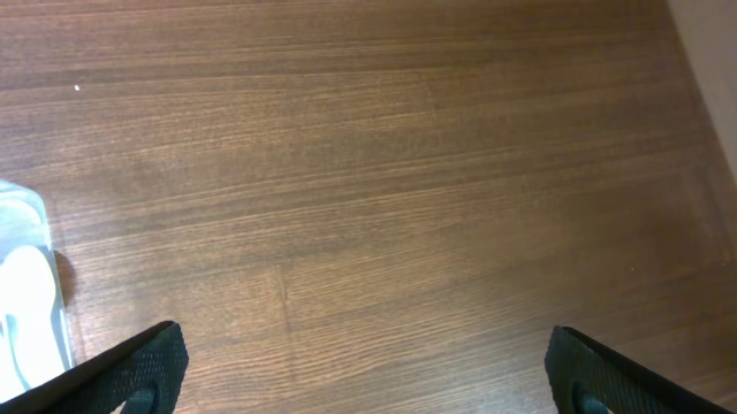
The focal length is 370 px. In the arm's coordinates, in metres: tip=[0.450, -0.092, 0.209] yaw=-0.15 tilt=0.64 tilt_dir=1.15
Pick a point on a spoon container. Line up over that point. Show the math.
Spoon container: pixel (23, 300)
Going straight down, the gripper lands at: (312, 297)
Error right in the image ≈ -0.207 m
Error up in the image ≈ -0.003 m
Image right, in the arm's axes = (cos(yaw), sin(yaw)) = (cos(-0.15), sin(-0.15)) = (0.989, -0.149)
Image up, in the arm's axes = (-sin(yaw), cos(yaw)) = (0.149, 0.989)
Move = error right × image right + error up × image up = -0.207 × (0.989, -0.149) + (-0.003) × (0.149, 0.989) = (-0.205, 0.028) m
Target = tip + move = (0.450, -0.092) + (-0.205, 0.028) = (0.245, -0.064) m
Length of the move = √((-0.205)² + 0.028²) = 0.207 m
Lined up already (within 0.02 m)? 0.207 ≥ 0.02, so no
